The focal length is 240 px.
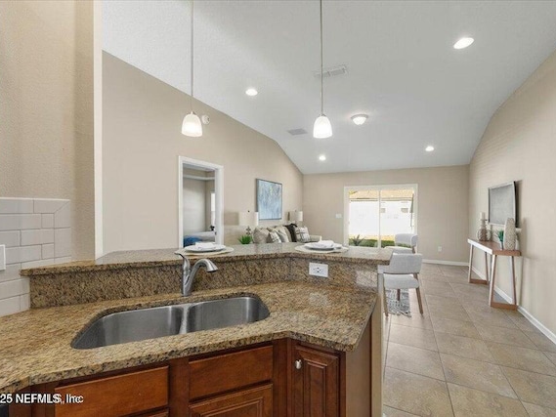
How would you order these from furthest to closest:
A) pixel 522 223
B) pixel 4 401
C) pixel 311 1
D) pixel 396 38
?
pixel 522 223 > pixel 396 38 > pixel 311 1 > pixel 4 401

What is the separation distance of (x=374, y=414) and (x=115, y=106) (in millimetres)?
3714

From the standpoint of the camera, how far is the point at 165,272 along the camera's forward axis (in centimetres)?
136

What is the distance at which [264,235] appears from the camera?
15.7 feet

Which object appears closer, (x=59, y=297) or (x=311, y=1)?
(x=59, y=297)

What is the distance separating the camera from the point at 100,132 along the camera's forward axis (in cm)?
145

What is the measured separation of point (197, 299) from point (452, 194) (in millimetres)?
6554

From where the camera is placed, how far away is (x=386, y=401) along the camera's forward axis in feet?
5.50

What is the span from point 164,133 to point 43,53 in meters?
2.29

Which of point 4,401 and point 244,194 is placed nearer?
point 4,401

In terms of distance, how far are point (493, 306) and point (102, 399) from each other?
421 centimetres

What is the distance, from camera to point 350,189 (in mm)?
7010

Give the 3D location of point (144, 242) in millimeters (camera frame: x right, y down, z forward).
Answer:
(-1732, 443, 3217)

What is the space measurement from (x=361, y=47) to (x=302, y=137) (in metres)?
3.07

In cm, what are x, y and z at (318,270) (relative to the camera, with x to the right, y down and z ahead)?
(25, 38, 148)

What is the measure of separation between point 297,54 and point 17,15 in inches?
90.6

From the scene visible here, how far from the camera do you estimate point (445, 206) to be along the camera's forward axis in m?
5.82

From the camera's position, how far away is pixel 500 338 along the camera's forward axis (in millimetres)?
2368

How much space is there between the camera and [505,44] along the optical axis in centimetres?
241

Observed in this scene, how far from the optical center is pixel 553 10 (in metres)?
1.98

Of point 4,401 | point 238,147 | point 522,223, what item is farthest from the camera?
point 238,147

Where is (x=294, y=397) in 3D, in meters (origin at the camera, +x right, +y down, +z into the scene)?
(0.07, 0.75, 0.96)
